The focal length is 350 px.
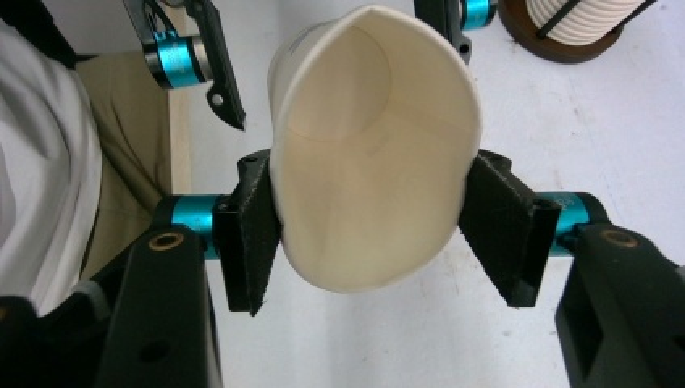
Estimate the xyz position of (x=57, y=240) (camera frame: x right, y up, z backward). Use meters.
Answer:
(-0.217, -0.036, -0.266)

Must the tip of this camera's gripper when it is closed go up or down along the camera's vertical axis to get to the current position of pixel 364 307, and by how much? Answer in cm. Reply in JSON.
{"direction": "down", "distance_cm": 6.6}

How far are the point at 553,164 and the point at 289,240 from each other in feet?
0.794

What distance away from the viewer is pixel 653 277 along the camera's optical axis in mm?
60

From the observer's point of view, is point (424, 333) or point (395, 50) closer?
point (395, 50)

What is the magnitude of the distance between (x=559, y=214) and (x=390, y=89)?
0.091 m

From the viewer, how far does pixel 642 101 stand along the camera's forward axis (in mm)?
285

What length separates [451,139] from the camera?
10.5 centimetres

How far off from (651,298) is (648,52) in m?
0.351

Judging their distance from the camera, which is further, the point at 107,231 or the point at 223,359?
the point at 107,231

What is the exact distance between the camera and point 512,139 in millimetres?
264

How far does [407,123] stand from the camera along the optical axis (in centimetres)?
13.2

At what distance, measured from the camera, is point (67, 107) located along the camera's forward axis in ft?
0.993

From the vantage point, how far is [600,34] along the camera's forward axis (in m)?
0.273

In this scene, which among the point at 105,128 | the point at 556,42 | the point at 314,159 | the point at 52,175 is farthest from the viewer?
the point at 105,128

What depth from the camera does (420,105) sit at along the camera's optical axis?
0.118m

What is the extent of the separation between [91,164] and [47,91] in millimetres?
78

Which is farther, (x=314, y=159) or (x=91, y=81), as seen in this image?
(x=91, y=81)

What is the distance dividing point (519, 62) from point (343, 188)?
22.9 centimetres

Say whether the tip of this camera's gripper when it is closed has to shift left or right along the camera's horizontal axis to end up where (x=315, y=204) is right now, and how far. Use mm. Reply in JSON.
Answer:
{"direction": "left", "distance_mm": 18}

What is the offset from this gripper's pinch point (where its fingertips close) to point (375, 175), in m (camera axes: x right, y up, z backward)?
(0.004, 0.014, -0.028)

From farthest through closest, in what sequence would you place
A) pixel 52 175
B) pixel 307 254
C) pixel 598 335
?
pixel 52 175
pixel 307 254
pixel 598 335

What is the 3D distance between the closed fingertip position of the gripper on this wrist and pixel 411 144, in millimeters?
34

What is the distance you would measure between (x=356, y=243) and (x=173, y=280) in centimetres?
6.6

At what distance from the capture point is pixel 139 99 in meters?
0.341

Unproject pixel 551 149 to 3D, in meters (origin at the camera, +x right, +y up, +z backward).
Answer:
(0.159, 0.033, -0.265)

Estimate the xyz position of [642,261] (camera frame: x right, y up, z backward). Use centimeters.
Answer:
(5.4, -1.2, -6.3)
